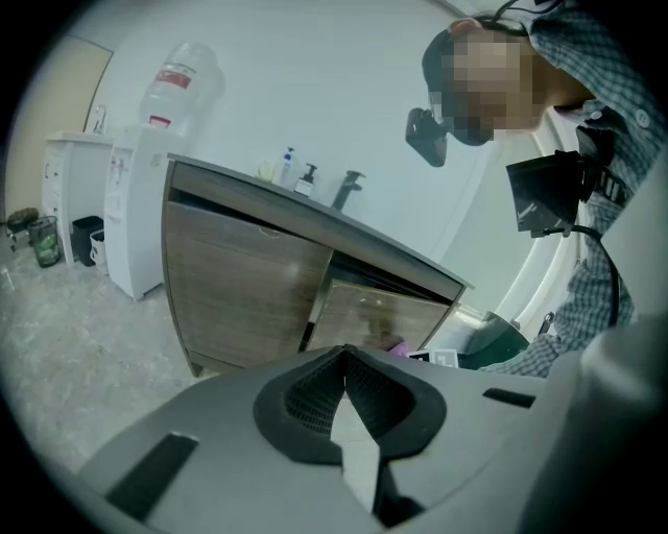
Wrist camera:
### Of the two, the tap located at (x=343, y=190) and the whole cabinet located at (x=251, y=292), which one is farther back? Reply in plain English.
My answer is the tap.

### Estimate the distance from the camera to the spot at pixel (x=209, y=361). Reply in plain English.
It's roughly 40.5 cm from the lens.

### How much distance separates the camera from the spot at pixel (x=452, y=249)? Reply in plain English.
The spot at pixel (x=452, y=249) sits about 99.7 cm away.

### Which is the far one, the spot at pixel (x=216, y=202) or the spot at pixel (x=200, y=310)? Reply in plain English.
It's the spot at pixel (x=200, y=310).

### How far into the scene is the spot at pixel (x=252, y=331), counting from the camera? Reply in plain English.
The spot at pixel (x=252, y=331) sits about 36.5 cm away.

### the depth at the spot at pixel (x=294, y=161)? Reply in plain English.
Approximately 62.0 cm.

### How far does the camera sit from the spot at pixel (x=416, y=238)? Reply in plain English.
81.7 cm or so.

